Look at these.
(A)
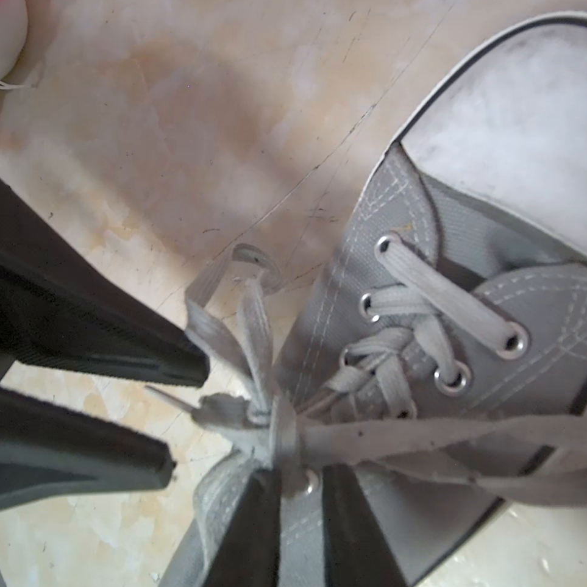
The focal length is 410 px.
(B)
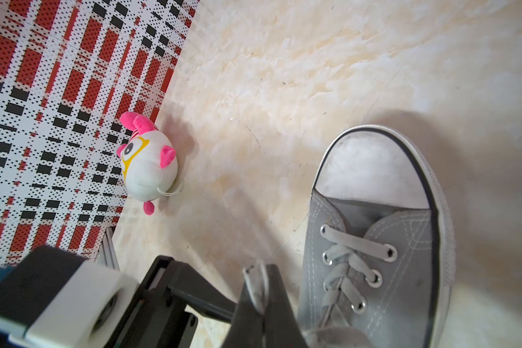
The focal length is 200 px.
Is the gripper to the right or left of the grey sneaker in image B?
Left
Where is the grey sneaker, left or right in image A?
Right
